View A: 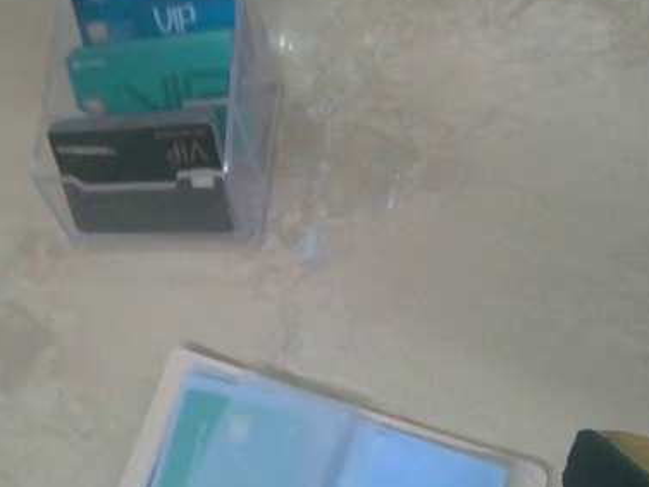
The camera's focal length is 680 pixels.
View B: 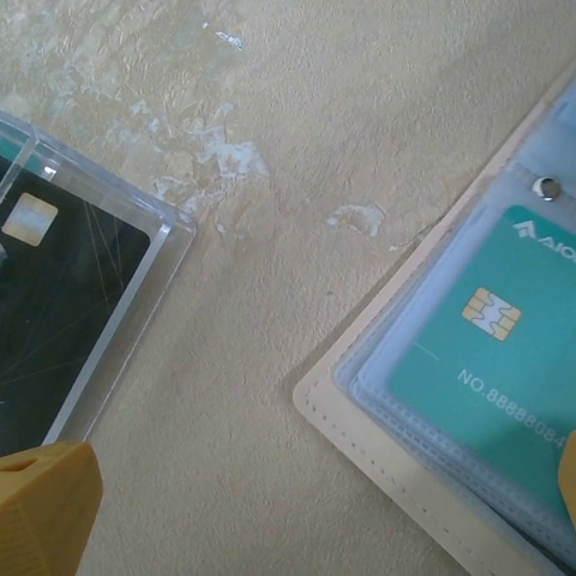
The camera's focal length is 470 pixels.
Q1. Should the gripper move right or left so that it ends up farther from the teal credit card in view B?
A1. left

